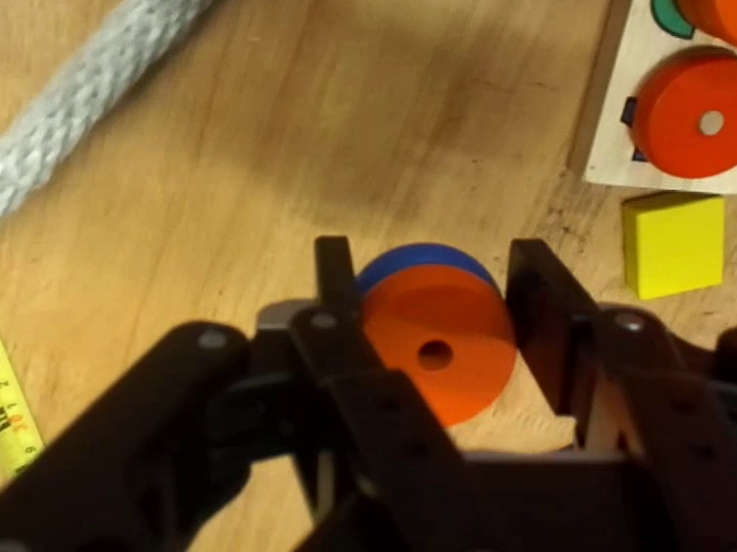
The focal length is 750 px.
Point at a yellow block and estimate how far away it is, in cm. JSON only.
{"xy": [676, 246], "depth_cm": 24.2}
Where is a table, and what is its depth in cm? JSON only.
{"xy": [255, 216], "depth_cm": 24.2}
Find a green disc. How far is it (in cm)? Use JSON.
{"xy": [671, 1], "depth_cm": 20.7}
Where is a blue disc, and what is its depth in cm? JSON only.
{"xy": [423, 259], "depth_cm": 16.9}
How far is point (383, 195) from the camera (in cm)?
24.1
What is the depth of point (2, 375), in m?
0.261
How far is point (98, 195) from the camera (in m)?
0.236
